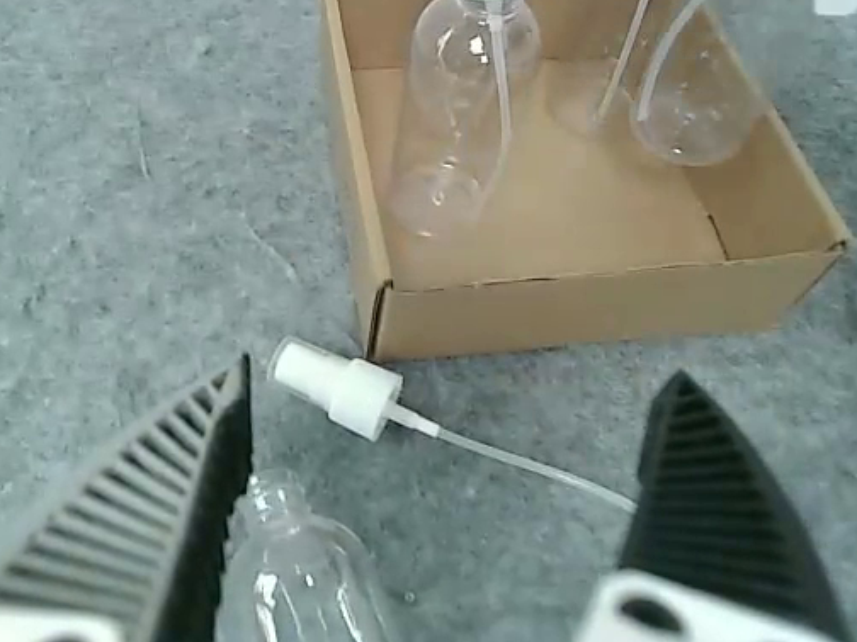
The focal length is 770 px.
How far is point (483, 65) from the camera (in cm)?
23.5
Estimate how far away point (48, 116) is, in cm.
33.8
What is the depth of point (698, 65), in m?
0.269
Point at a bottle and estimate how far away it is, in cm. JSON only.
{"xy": [475, 50], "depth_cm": 23.2}
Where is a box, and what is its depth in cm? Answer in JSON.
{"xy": [601, 242], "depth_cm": 30.4}
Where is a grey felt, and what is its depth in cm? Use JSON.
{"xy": [11, 284], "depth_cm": 28.6}
